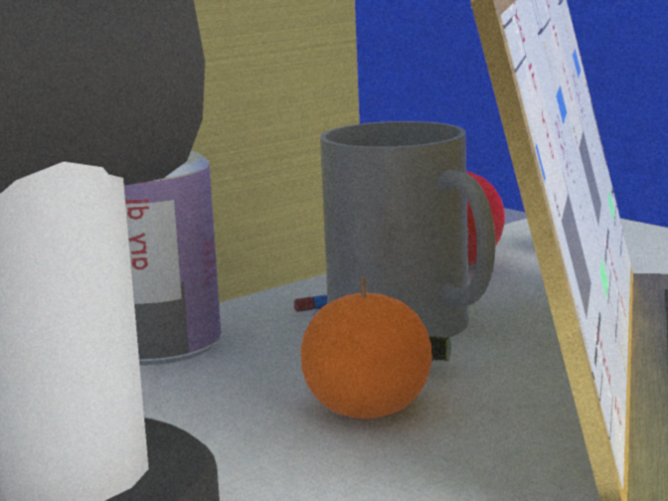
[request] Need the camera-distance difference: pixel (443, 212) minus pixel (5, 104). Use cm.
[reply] 30.7
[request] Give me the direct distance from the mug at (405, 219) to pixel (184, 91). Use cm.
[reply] 27.9
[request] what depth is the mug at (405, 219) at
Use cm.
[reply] 73.1
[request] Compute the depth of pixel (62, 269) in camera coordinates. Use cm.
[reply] 46.6
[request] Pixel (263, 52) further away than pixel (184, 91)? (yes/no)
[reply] Yes.
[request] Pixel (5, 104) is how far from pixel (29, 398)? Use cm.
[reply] 10.9
